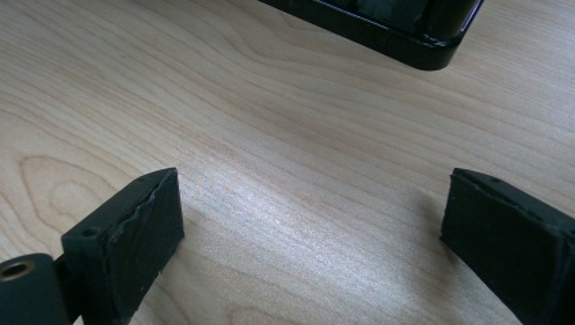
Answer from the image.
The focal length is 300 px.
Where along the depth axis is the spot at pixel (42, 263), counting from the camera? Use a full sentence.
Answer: Seen from the camera, the spot at pixel (42, 263) lies at a depth of 4.9 cm.
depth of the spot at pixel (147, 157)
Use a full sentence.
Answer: The distance between the lens and the spot at pixel (147, 157) is 11.2 cm.
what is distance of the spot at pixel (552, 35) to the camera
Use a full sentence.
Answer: In camera coordinates, the spot at pixel (552, 35) has a depth of 14.2 cm.
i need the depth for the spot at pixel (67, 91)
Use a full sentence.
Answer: The picture puts the spot at pixel (67, 91) at a depth of 12.7 cm.
